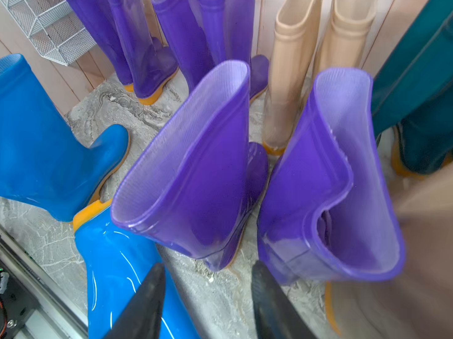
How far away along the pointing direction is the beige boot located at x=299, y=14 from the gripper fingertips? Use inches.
10.0
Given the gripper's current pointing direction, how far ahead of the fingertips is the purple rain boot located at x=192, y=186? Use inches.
2.9
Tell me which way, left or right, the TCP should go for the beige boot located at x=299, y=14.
right
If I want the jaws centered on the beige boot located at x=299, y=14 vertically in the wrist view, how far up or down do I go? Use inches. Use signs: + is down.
-4.7
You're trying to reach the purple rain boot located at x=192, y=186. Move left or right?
left
